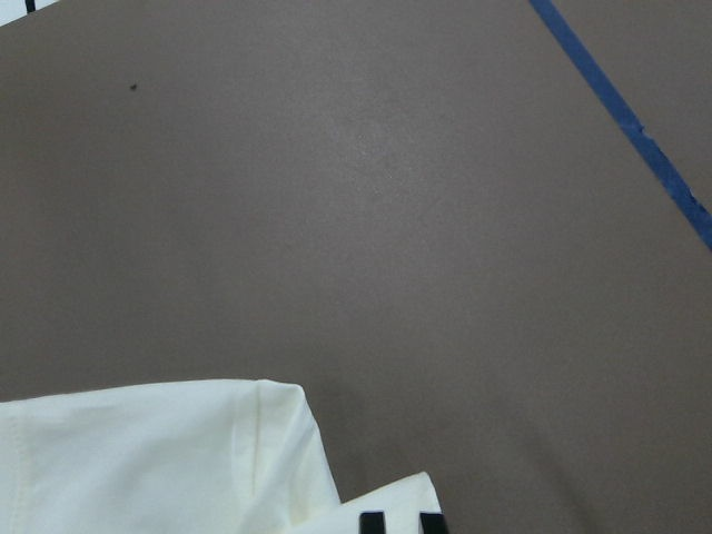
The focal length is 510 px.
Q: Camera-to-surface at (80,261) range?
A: 25.3 cm
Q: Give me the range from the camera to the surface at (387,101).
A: 26.7 cm
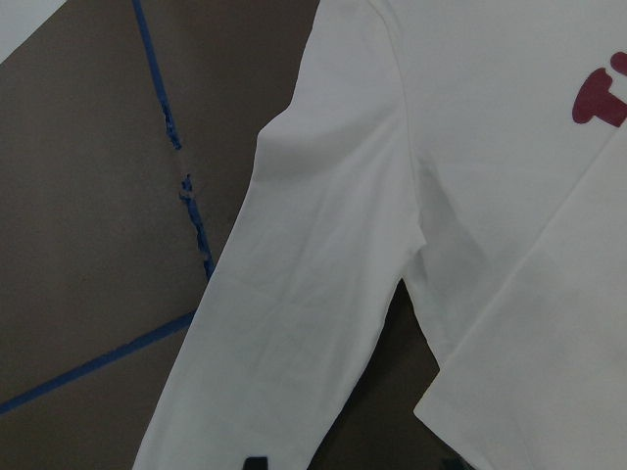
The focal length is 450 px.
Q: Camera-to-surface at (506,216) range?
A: 26.9 cm
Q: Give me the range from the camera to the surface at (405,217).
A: 29.7 cm
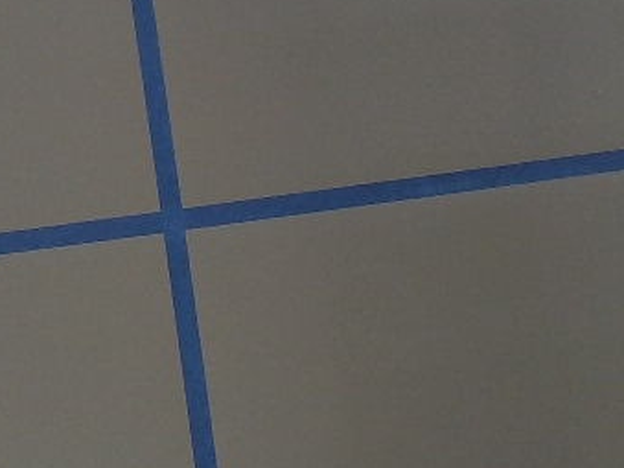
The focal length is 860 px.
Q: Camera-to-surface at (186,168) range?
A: 38.6 cm
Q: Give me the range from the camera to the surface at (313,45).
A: 39.3 cm
